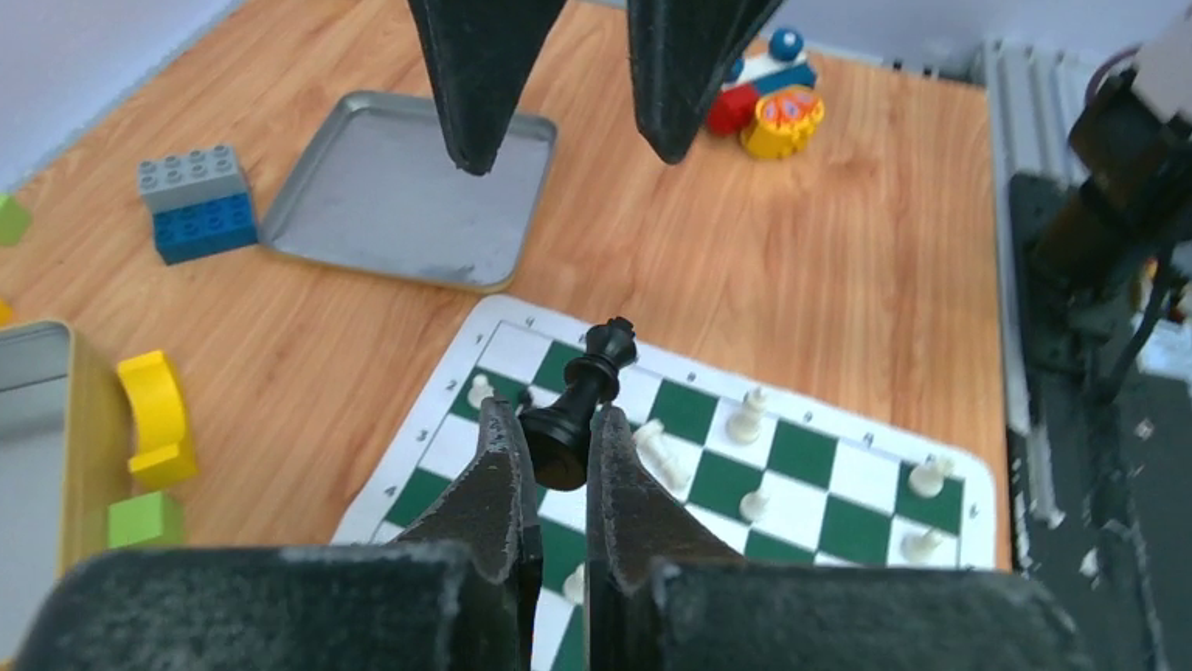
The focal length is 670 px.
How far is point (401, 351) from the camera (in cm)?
42.6
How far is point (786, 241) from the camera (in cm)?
49.8
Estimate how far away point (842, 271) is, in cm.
48.4
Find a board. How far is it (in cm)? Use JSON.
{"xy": [834, 460], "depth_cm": 39.4}
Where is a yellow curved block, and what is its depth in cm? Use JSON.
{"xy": [162, 465], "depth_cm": 35.2}
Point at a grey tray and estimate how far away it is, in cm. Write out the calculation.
Location: (381, 212)
Endpoints: (294, 167), (534, 207)
Span in pixels = sqrt((534 - 294)^2 + (207 - 167)^2) = 243 px
Physical span: about 18.7 cm
Depth = focal length * physical span / span in pixels = 670 * 18.7 / 243 = 51.6 cm
